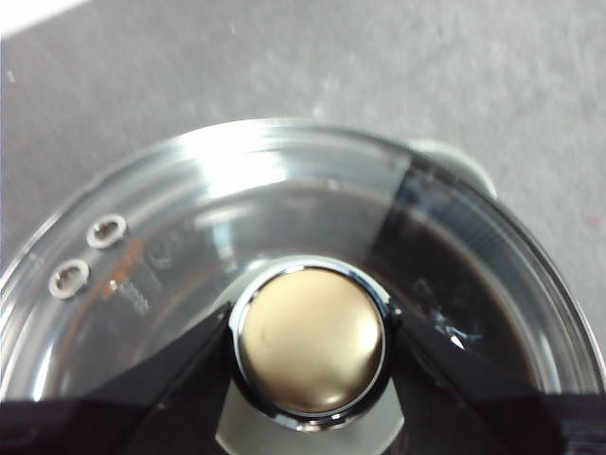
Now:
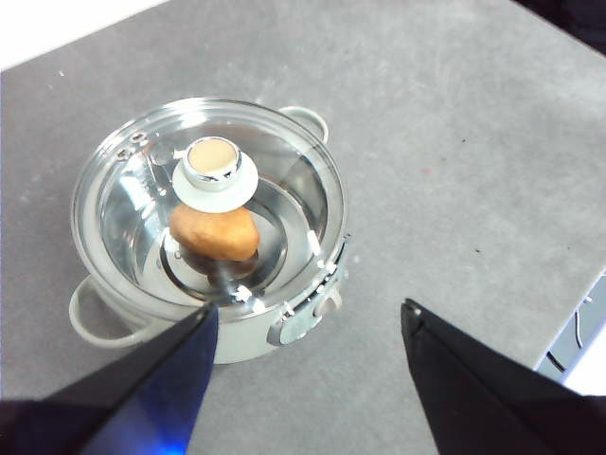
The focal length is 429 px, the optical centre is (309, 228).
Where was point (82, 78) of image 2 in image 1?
[45, 83]
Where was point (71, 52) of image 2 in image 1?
[28, 43]
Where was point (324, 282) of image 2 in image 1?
out of view
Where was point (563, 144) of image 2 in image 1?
out of view
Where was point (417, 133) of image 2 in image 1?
[568, 157]
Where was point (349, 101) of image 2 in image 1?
[456, 108]
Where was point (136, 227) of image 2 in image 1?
hidden
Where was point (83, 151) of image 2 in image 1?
[45, 209]
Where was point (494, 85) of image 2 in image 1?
out of view
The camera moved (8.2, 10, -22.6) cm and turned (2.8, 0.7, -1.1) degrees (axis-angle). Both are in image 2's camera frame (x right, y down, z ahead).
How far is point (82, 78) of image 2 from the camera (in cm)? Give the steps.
Match in image 1: (45, 83)
Lens distortion: small
With the camera's turn undone = (45, 83) rotated by (-2.8, -0.7, 1.1) degrees = (44, 100)
Parallax in x = 44 - 82 = -38 px
Pixels from centre = 44 - 309 = -265 px
Depth = (focal length * move right - pixels from centre * move ahead) / parallax = (429 * 8.2 - (-265) * (-22.6)) / (-38) = (3517.8 - 5989) / (-38) = -2471.2 / (-38) = 65.0 cm
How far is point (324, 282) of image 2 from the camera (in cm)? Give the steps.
Match in image 1: out of view, so can't triangulate
Depth by eye ≈ 37.6 cm
